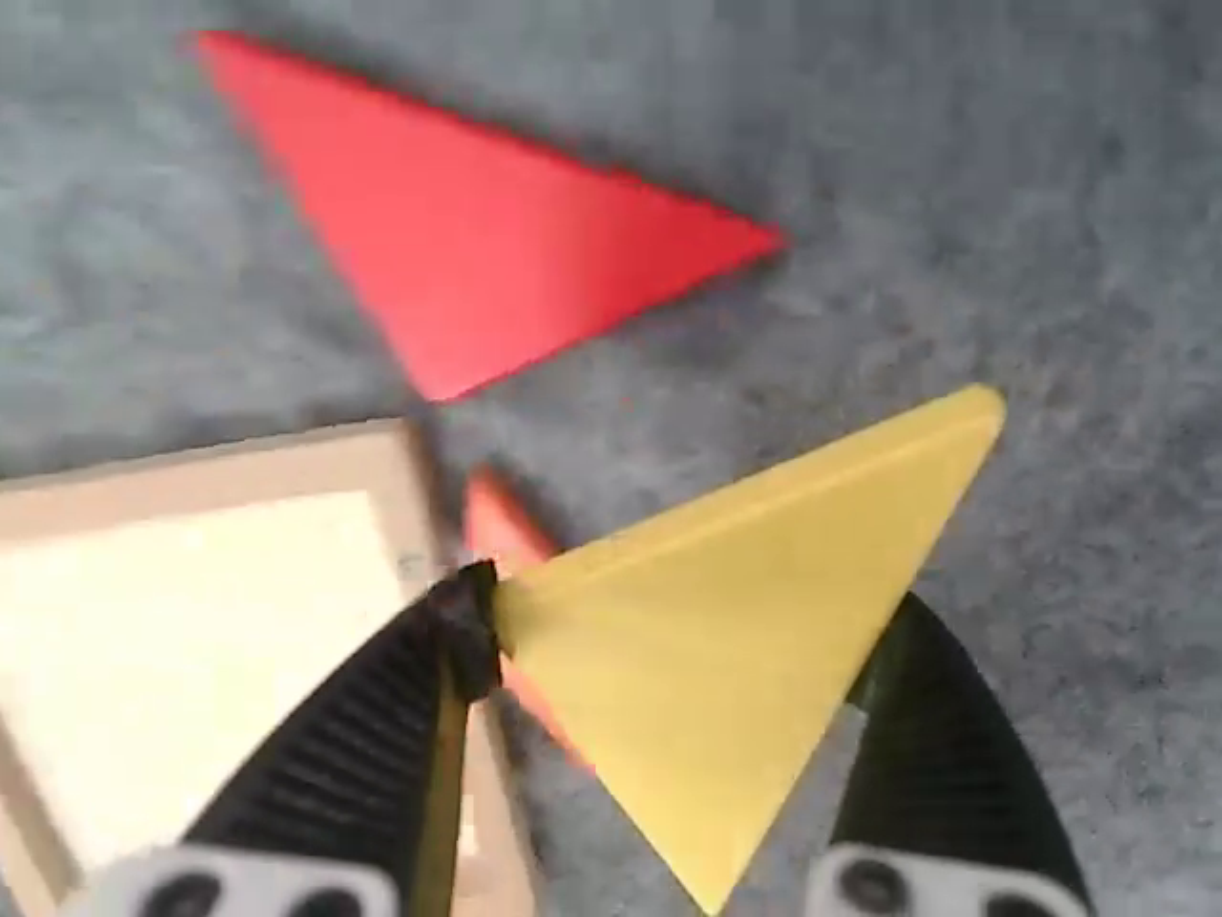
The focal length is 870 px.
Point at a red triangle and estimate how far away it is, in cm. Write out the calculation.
Pixel: (489, 249)
Edges: (408, 370), (493, 130)
Size in the image = √((493 − 408)² + (370 − 130)²) = 255 px
Physical size ≈ 4.3 cm
Depth = focal length × physical size ÷ size in the image = 870 × 4.3 ÷ 255 = 14.7 cm
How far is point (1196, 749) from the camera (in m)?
0.186
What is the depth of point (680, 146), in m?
0.144
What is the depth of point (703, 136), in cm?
14.3
